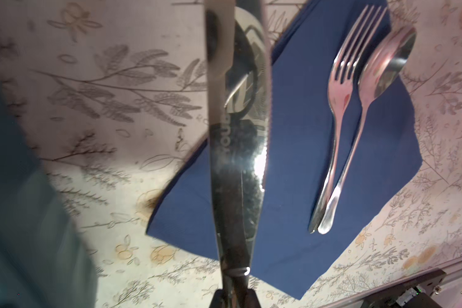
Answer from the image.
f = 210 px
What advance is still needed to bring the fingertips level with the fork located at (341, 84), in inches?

3.7 inches

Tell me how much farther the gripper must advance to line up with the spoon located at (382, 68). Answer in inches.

3.7 inches

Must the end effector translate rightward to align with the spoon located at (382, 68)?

yes

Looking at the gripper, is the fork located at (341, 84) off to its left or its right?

right

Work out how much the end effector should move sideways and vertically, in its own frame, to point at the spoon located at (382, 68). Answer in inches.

right 4.0 inches, up 3.5 inches

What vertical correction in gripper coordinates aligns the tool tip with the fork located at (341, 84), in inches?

up 3.1 inches

